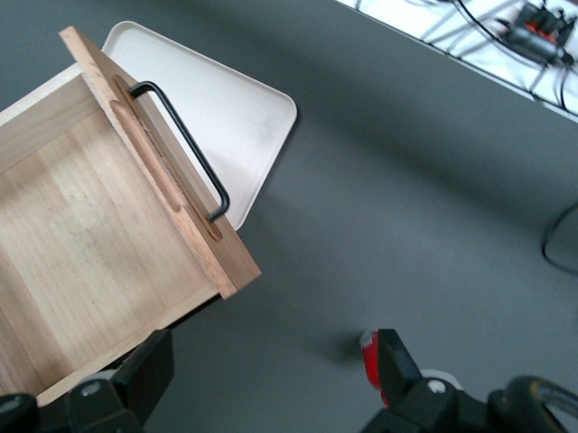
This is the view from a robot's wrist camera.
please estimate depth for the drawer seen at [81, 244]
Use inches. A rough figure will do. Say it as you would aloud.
sixteen inches
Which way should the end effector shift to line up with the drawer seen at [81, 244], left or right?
left
